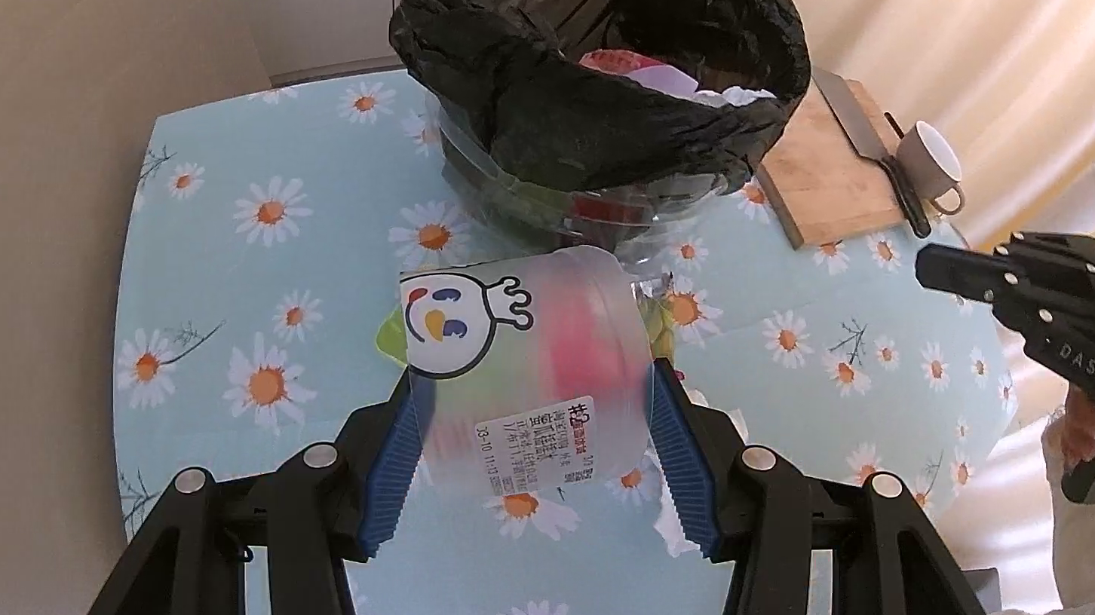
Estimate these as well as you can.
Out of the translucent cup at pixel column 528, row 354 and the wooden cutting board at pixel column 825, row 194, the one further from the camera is the wooden cutting board.
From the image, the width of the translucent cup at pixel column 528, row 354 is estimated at 2.3in.
